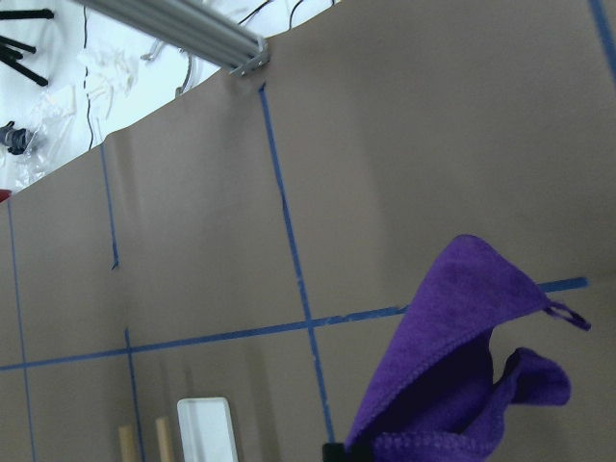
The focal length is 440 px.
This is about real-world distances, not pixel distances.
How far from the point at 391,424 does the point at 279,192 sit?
473mm

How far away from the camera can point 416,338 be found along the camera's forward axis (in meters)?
0.20

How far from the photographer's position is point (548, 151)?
0.44m

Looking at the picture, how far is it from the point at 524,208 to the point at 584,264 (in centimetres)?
7.6

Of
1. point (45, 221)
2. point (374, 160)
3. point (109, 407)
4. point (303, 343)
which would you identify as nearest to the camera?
point (374, 160)

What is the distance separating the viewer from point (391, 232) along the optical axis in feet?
1.75

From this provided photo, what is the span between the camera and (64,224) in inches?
37.03

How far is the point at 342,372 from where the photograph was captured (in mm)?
567

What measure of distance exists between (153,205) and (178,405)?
0.34 meters

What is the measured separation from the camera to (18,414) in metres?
1.04

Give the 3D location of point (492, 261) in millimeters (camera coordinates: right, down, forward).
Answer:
(105, 18, 256)

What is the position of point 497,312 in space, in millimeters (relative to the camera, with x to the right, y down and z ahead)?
(91, 40, 216)

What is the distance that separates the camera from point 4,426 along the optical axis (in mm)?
1083

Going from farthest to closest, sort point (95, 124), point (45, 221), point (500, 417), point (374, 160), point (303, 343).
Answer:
1. point (95, 124)
2. point (45, 221)
3. point (303, 343)
4. point (374, 160)
5. point (500, 417)

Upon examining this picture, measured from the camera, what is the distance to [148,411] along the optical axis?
0.78m

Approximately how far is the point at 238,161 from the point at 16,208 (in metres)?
0.71

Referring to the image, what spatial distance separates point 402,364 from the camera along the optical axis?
18.6cm

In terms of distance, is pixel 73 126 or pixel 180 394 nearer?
pixel 180 394

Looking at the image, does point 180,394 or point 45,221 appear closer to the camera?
point 180,394

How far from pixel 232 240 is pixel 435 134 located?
33.4 cm

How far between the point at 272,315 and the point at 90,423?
521 mm

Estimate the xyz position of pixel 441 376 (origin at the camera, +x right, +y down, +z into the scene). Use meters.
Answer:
(0.063, 0.070, 0.212)

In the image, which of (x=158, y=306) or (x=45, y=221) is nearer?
(x=158, y=306)
